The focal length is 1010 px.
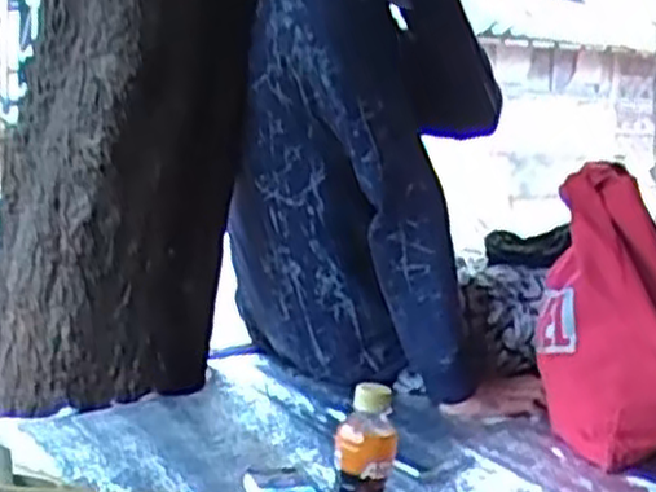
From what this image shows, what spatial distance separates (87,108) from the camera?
3.664 feet

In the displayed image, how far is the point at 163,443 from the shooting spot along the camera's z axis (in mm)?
1065

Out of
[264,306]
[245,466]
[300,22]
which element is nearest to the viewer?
[245,466]

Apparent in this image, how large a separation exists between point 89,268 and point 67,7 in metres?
0.30

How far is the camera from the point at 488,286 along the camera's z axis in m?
1.38

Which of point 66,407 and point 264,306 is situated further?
point 264,306

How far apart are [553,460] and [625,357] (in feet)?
0.47

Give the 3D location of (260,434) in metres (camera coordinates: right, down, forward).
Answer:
(-0.074, 0.208, 1.109)

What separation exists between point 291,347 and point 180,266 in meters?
0.23

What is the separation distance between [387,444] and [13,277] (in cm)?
56.4

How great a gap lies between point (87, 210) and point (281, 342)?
388 millimetres

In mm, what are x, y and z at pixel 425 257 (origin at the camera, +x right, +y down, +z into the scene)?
(123, 14, 1272)

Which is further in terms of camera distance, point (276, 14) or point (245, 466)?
point (276, 14)

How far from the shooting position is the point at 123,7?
1.09 meters

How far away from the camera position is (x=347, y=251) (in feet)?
4.21

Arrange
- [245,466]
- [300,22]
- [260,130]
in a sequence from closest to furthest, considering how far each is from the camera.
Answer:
[245,466], [300,22], [260,130]

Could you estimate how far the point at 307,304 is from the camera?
1339 mm

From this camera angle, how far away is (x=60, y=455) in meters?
1.04

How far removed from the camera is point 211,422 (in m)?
1.14

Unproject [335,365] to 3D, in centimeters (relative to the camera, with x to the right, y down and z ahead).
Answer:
(1.1, 16.2, 136.2)

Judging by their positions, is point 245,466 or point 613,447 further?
point 613,447

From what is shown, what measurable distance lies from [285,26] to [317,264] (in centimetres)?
31.6

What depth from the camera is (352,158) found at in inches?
46.52
